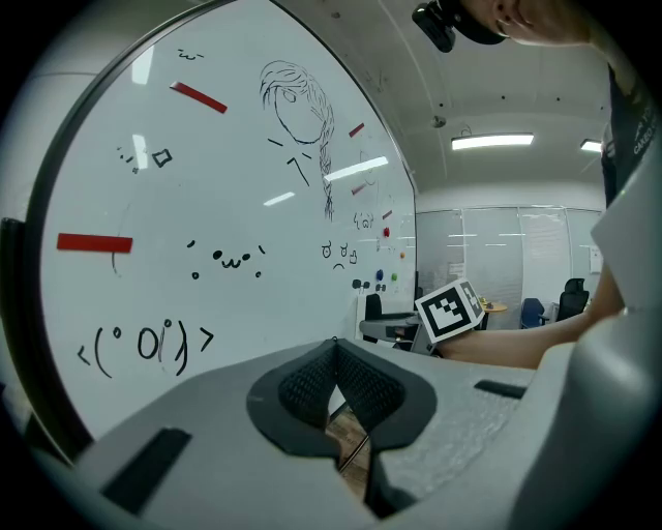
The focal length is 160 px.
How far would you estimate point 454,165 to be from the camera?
218.5cm

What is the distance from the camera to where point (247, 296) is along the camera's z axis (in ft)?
0.454

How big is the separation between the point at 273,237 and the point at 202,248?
0.235ft

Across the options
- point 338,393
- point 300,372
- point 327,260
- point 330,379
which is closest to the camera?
point 300,372

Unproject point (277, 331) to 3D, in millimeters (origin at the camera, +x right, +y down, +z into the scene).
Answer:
(-62, 77, 165)

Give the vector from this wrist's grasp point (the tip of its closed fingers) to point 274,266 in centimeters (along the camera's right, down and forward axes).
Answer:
(-7.0, -5.0, 5.3)

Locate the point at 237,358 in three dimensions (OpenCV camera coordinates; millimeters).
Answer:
(-93, 93, 125)

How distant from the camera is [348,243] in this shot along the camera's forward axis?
0.280 m

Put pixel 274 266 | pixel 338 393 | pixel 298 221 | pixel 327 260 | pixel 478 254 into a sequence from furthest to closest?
pixel 478 254 → pixel 338 393 → pixel 327 260 → pixel 298 221 → pixel 274 266

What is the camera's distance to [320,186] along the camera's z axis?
0.216 m

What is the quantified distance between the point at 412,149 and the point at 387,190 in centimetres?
287.0

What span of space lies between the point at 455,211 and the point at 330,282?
332.2 cm

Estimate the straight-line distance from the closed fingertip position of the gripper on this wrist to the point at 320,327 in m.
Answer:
0.123

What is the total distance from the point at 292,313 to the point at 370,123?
1.858 ft

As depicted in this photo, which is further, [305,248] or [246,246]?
[305,248]

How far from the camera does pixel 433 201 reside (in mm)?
2653

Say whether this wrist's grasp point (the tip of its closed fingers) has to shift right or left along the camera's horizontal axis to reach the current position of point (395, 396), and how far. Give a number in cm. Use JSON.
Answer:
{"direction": "right", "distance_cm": 2.0}

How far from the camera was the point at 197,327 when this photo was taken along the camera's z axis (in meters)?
0.100

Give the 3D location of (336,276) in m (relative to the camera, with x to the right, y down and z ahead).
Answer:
(0.007, 0.021, 0.253)

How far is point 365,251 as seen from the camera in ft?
1.100

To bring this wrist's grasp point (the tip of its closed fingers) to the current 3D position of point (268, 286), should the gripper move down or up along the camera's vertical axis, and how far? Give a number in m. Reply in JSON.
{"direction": "up", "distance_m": 0.030}

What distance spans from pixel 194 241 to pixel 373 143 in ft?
1.672

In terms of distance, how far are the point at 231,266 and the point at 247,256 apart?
0.019 meters

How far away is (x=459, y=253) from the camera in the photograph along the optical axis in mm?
2345

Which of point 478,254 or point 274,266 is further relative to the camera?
point 478,254

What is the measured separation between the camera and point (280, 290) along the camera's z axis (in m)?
0.169

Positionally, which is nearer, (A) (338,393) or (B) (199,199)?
(B) (199,199)
